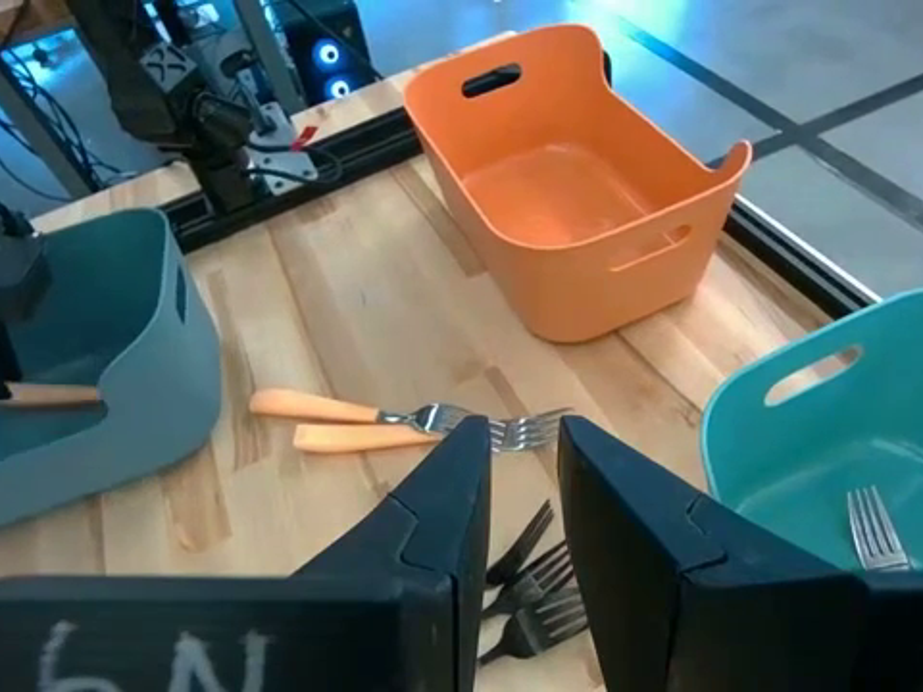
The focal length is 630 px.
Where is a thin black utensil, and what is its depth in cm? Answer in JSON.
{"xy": [504, 569], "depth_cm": 37.5}
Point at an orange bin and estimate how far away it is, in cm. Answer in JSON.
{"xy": [589, 210], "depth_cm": 56.7}
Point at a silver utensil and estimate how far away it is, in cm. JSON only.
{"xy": [875, 539], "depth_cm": 34.7}
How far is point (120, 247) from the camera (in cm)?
51.0
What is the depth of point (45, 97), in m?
1.48
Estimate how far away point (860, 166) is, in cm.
178.7
